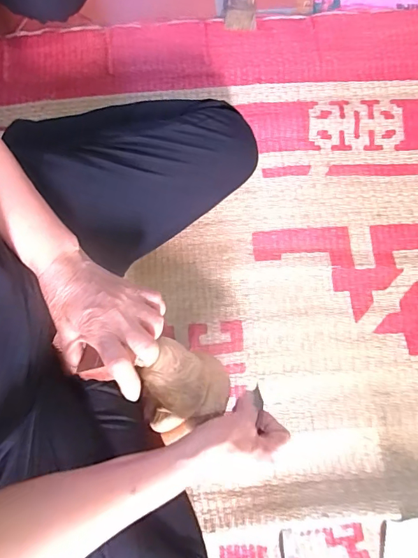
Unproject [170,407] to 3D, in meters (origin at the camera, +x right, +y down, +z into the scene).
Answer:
(-0.045, 0.137, 0.480)

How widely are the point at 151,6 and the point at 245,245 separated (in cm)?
41.3

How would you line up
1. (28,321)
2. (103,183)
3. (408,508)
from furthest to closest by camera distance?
1. (408,508)
2. (103,183)
3. (28,321)

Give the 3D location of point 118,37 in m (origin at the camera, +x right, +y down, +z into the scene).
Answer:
(-0.141, -0.379, 0.595)

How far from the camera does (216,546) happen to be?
1.894 ft

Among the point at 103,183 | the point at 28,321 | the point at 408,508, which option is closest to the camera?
the point at 28,321

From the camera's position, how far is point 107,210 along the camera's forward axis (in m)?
0.457

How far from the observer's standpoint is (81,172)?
43.8 cm

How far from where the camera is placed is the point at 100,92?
588 millimetres

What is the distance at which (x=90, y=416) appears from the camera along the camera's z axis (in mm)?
495

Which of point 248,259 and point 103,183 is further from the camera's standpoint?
point 248,259

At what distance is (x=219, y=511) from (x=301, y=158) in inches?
19.32

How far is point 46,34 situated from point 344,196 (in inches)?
20.38

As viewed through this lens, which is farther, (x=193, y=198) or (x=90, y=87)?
(x=90, y=87)

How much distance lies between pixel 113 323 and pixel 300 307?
0.310 meters

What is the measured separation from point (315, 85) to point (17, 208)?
487 millimetres

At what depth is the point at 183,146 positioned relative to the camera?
1.553 ft

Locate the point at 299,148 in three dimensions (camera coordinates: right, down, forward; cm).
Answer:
(13.6, -20.0, 62.4)

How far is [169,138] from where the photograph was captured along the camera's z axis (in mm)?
471

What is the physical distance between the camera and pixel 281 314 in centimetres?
61.1

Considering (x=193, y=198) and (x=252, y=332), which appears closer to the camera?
(x=193, y=198)

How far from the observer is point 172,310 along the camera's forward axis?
59.4 cm

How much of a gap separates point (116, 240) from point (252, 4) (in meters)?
0.445
